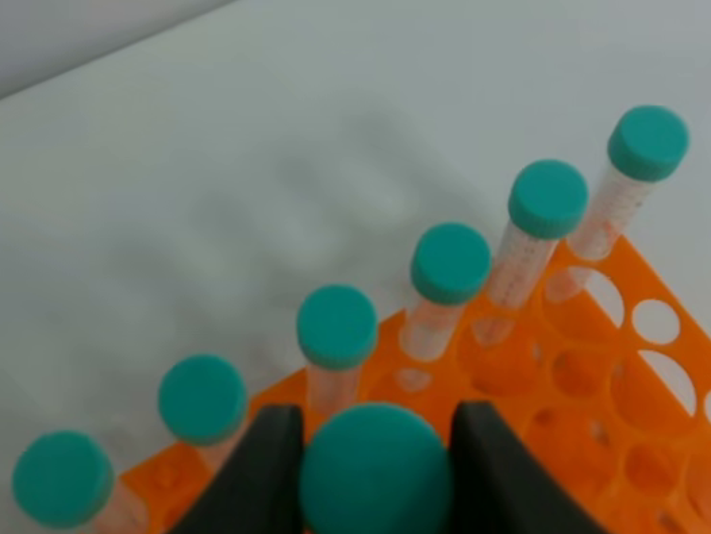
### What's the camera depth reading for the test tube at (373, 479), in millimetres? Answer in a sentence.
The test tube at (373, 479) appears at a camera distance of 108 millimetres.

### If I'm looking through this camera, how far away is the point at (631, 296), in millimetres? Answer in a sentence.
The camera sees the point at (631, 296) at a depth of 294 millimetres.

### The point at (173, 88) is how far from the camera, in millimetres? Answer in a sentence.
From the viewpoint of this photo, the point at (173, 88) is 364 millimetres away.

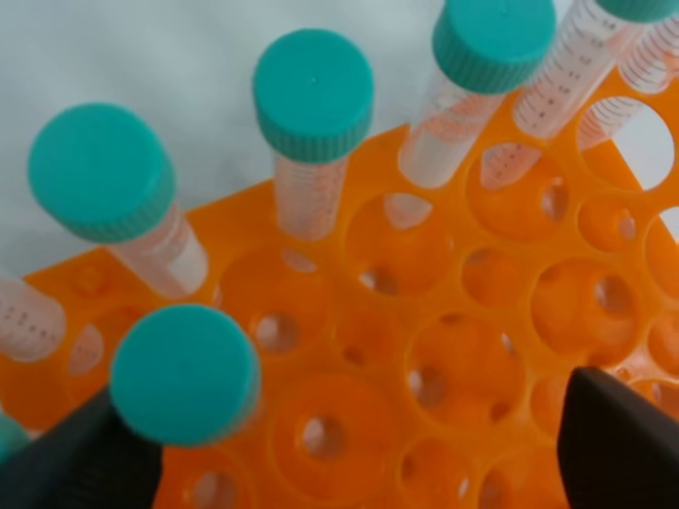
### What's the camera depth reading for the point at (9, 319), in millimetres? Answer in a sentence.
The point at (9, 319) appears at a camera distance of 132 millimetres.

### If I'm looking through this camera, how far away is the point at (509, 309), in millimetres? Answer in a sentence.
The camera sees the point at (509, 309) at a depth of 163 millimetres.

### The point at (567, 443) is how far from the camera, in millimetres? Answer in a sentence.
From the viewpoint of this photo, the point at (567, 443) is 122 millimetres away.

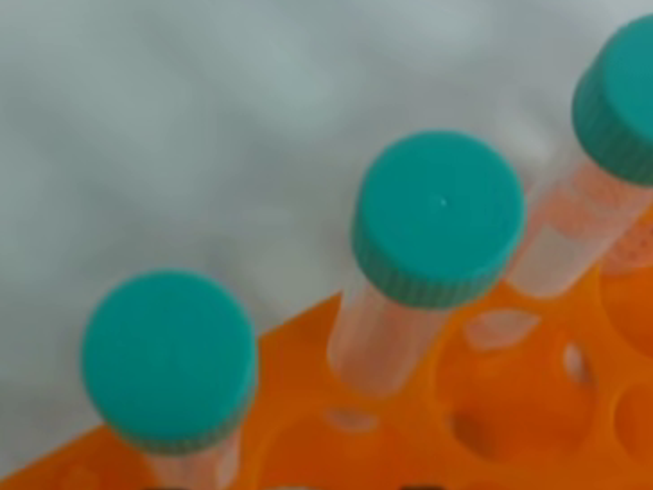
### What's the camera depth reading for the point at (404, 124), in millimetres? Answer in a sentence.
The point at (404, 124) appears at a camera distance of 253 millimetres.

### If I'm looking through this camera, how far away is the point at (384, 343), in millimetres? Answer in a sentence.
The camera sees the point at (384, 343) at a depth of 163 millimetres.

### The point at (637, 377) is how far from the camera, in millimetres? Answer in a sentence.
From the viewpoint of this photo, the point at (637, 377) is 192 millimetres away.

